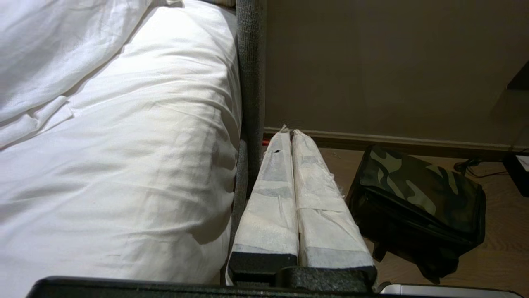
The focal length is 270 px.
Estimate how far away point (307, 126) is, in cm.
100.5
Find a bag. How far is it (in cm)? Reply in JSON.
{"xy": [417, 203], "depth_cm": 70.9}
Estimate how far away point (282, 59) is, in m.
0.81
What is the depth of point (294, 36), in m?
0.75
